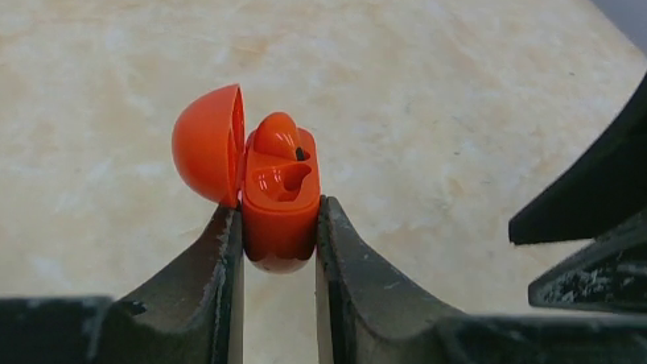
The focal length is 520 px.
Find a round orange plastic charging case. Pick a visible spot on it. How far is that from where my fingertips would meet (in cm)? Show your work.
Where the fingertips would meet: at (284, 211), depth ~ 14.9 cm
Round orange plastic charging case: at (264, 176), depth ~ 13.4 cm
Forward = object depth - fingertip depth = 13.4 - 14.9 = -1.5 cm
Right of the fingertips ~ -0.5 cm
Down from the fingertips ~ -1.1 cm
Total distance = sqrt(forward**2 + right**2 + down**2) = sqrt((-1.5)**2 + (-0.5)**2 + (-1.1)**2) = 1.9 cm
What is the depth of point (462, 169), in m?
0.437
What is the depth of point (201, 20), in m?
0.449
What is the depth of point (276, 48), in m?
0.456
